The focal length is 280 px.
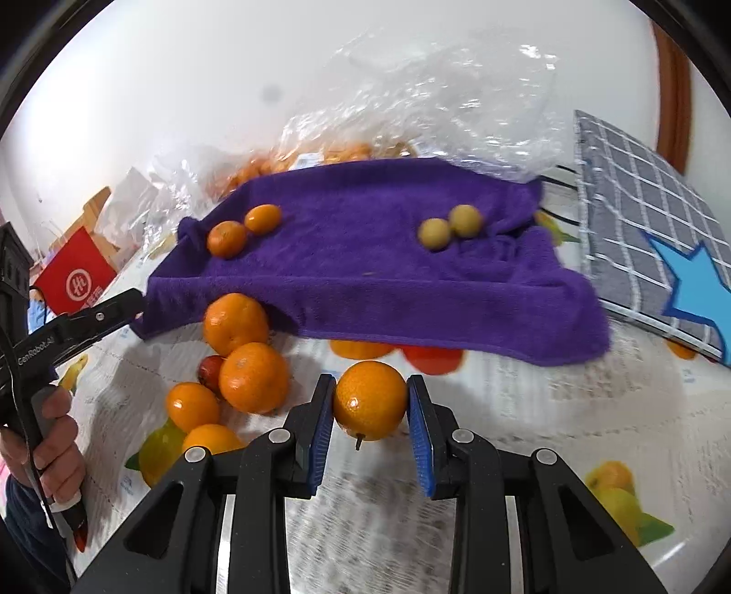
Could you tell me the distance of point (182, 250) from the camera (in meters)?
0.241

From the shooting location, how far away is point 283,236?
0.262 meters

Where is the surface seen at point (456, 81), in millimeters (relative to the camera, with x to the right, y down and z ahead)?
(100, -272, 239)

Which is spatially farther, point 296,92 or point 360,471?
point 296,92

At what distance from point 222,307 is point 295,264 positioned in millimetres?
86

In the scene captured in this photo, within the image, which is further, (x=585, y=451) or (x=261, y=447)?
(x=585, y=451)

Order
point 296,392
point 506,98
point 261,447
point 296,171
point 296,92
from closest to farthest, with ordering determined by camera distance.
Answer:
point 261,447 → point 296,392 → point 506,98 → point 296,171 → point 296,92

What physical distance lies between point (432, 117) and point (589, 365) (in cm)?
31.8

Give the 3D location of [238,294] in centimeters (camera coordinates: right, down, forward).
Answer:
(-8.4, -1.0, 16.4)

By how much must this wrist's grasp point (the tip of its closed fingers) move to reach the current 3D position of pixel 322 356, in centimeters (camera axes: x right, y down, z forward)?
(-3.1, -0.9, 3.9)

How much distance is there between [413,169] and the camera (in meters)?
0.279

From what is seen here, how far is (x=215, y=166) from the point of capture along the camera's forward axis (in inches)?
14.47

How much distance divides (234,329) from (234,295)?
2.3cm

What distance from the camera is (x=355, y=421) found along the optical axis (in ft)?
0.332

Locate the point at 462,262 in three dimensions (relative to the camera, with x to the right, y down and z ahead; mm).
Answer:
(63, -34, 187)

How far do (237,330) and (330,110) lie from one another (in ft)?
1.261

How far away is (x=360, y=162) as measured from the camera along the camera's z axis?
0.293m

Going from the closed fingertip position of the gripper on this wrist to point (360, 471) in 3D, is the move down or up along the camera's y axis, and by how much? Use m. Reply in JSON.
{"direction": "down", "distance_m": 0.039}

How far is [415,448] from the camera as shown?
0.292 ft

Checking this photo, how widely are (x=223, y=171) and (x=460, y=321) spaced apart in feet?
1.442

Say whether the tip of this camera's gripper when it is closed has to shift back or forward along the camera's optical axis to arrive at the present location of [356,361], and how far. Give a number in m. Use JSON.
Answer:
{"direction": "forward", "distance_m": 0.033}

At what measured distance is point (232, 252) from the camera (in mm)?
249

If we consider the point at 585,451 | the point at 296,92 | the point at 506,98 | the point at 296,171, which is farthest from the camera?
the point at 296,92

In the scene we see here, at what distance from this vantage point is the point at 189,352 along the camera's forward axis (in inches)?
7.39

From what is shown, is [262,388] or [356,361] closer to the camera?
[262,388]

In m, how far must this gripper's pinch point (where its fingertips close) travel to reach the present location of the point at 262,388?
0.057

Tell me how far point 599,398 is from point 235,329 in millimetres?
214
